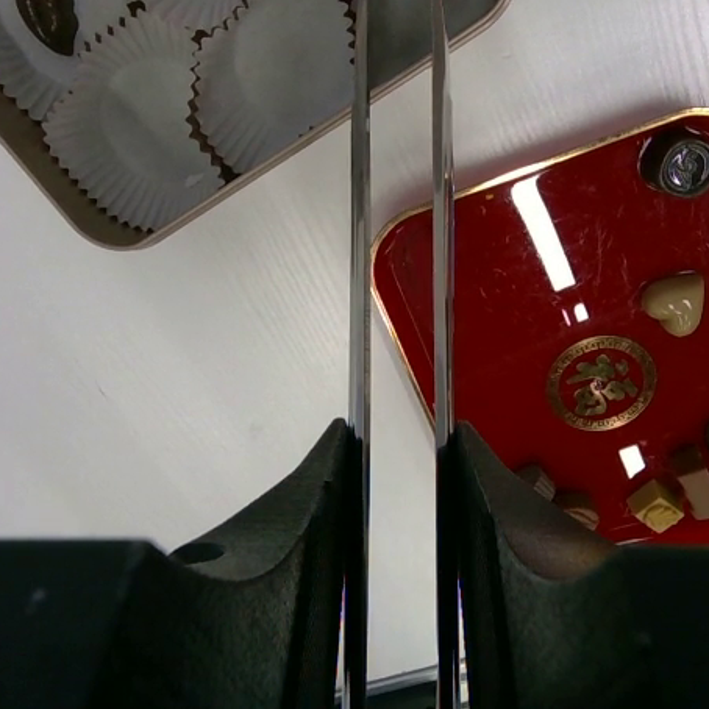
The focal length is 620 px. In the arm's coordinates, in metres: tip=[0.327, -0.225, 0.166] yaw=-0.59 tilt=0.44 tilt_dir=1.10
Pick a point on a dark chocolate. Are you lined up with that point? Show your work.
Dark chocolate: at (47, 10)
Where the gripper would land: (421, 262)
Offset right in the image ≈ -0.144 m
Offset up in the image ≈ 0.101 m
Image right, in the arm's axes = (cos(yaw), sin(yaw)) = (cos(-0.59), sin(-0.59)) = (0.831, -0.556)
Image up, in the arm's axes = (-sin(yaw), cos(yaw)) = (0.556, 0.831)
Move = offset right * image right + offset up * image up = -0.144 * (0.831, -0.556) + 0.101 * (0.556, 0.831) = (-0.064, 0.164) m
New position = tip + move = (0.327, -0.225) + (-0.064, 0.164) = (0.263, -0.061) m
Length of the move = sqrt((-0.064)^2 + 0.164^2) = 0.176 m
Lined up (within 0.02 m)? 0.176 >= 0.02, so no
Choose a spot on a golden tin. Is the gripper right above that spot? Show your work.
Golden tin: at (117, 236)
Where the gripper would land: (421, 262)
Offset right in the image ≈ -0.116 m
Offset up in the image ≈ 0.022 m
Image right, in the arm's axes = (cos(yaw), sin(yaw)) = (cos(-0.59), sin(-0.59)) = (0.831, -0.556)
Image up, in the arm's axes = (-sin(yaw), cos(yaw)) = (0.556, 0.831)
Move = offset right * image right + offset up * image up = -0.116 * (0.831, -0.556) + 0.022 * (0.556, 0.831) = (-0.084, 0.083) m
New position = tip + move = (0.327, -0.225) + (-0.084, 0.083) = (0.243, -0.142) m
Length of the move = sqrt((-0.084)^2 + 0.083^2) = 0.118 m
Lined up (within 0.02 m)? 0.118 >= 0.02, so no
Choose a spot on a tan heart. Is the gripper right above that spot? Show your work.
Tan heart: at (675, 303)
Where the gripper would land: (421, 262)
Offset right in the image ≈ 0.115 m
Offset up in the image ≈ -0.015 m
Image right, in the arm's axes = (cos(yaw), sin(yaw)) = (cos(-0.59), sin(-0.59)) = (0.831, -0.556)
Image up, in the arm's axes = (-sin(yaw), cos(yaw)) = (0.556, 0.831)
Move = offset right * image right + offset up * image up = 0.115 * (0.831, -0.556) + (-0.015) * (0.556, 0.831) = (0.087, -0.076) m
New position = tip + move = (0.327, -0.225) + (0.087, -0.076) = (0.414, -0.301) m
Length of the move = sqrt(0.087^2 + (-0.076)^2) = 0.116 m
Lined up (within 0.02 m)? 0.116 >= 0.02, so no
